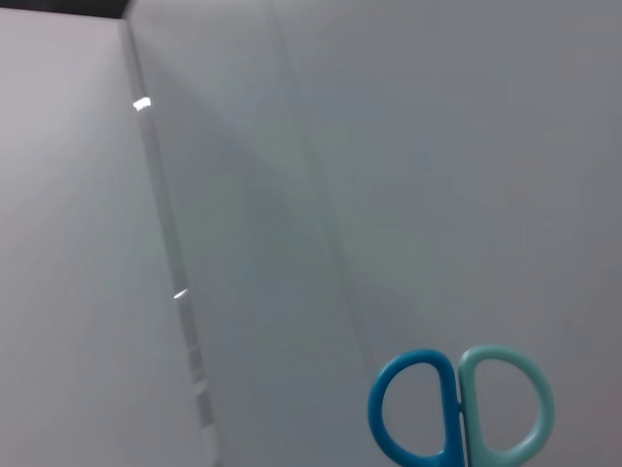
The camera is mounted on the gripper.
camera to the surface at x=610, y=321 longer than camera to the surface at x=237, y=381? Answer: No.
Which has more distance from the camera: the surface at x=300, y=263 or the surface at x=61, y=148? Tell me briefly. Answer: The surface at x=61, y=148, I'd say.
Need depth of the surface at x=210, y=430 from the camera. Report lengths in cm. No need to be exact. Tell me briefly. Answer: Around 85 cm.
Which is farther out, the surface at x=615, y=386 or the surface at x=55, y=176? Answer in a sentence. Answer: It's the surface at x=55, y=176.
